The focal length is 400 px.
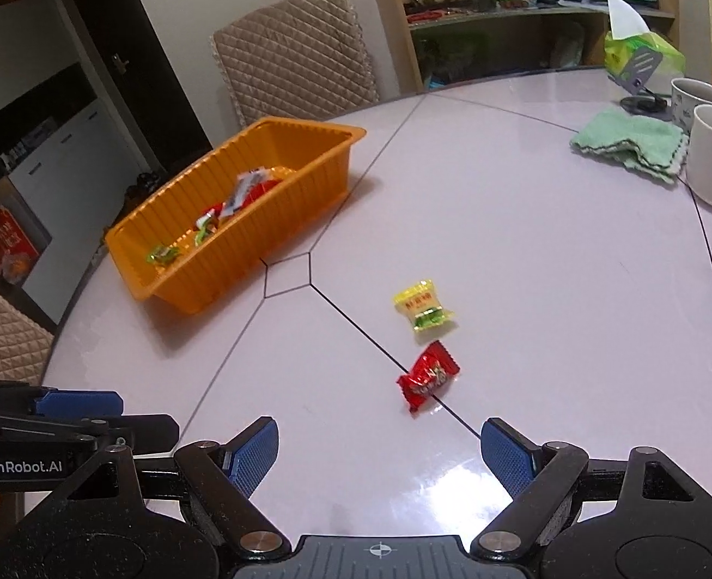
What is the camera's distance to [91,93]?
2.313m

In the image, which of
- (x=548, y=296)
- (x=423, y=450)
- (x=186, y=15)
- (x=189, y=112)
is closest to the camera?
(x=423, y=450)

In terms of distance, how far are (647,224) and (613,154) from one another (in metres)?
0.108

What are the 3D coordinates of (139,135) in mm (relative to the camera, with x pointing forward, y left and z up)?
(2753, 1732, 1256)

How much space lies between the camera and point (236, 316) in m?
0.357

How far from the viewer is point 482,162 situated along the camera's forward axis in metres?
0.415

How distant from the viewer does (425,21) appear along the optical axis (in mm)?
855

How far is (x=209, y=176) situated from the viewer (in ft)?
1.625

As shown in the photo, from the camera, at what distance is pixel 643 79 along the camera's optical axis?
38.4 centimetres

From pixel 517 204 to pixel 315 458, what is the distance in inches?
10.99

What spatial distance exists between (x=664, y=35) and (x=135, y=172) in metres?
3.306

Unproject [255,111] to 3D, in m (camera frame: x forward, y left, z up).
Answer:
(1.140, 0.312, 0.549)

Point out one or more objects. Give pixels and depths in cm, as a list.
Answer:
- tissue box (620,47): 45.7 cm
- orange tray (294,206): 39.5 cm
- yellow packet (425,309): 28.0 cm
- red packet (428,376): 23.6 cm

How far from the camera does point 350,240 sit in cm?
38.3

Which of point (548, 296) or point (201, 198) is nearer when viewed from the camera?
point (548, 296)

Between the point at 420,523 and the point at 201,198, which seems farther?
the point at 201,198

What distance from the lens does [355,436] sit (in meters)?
0.245

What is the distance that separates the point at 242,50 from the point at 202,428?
3.668ft
